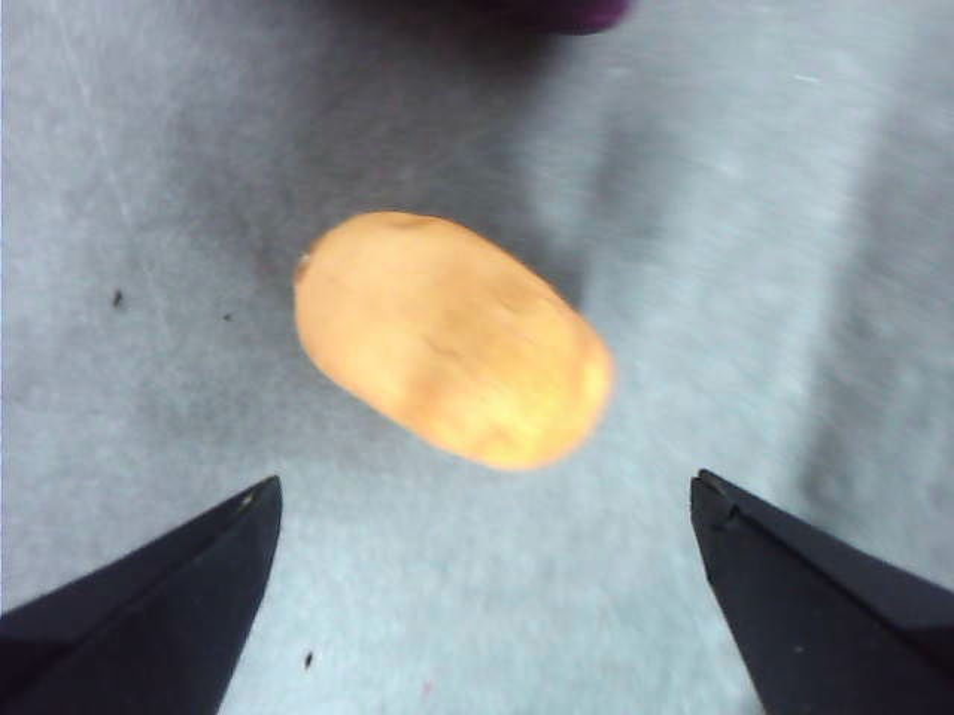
The arm brings its fingertips to the potato by translating the gripper 0.9 centimetres to the left, 1.8 centimetres up and 4.4 centimetres forward.
